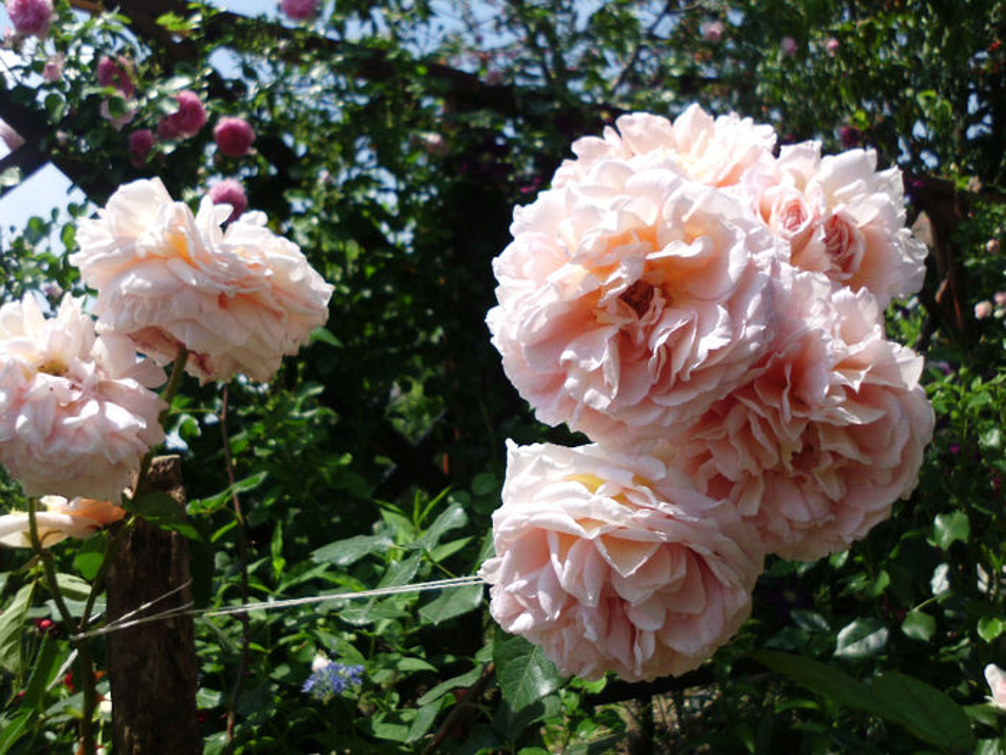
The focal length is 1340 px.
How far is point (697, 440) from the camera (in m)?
0.483
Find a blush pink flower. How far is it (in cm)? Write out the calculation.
Location: (817, 426)
Endpoints: (768, 550), (868, 296)
Apparent size = √((868 − 768)² + (550 − 296)²) = 273 px
Actual size ≈ 9.6 cm
Depth = focal length × actual size / apparent size = 1340 × 9.6 / 273 = 47.1 cm
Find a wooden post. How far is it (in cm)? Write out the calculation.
Location: (155, 643)
Endpoints: (153, 752), (158, 456)
Apparent size = √((158 − 153)² + (752 − 456)²) = 296 px
Actual size ≈ 14.8 cm
Depth = focal length × actual size / apparent size = 1340 × 14.8 / 296 = 67.0 cm
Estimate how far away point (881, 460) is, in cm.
47.1
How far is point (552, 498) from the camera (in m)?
0.470
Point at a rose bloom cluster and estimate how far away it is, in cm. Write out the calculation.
Location: (697, 381)
Endpoints: (598, 675), (775, 135)
Apparent size = √((775 − 598)² + (675 − 135)²) = 568 px
Actual size ≈ 19.9 cm
Depth = focal length × actual size / apparent size = 1340 × 19.9 / 568 = 46.9 cm
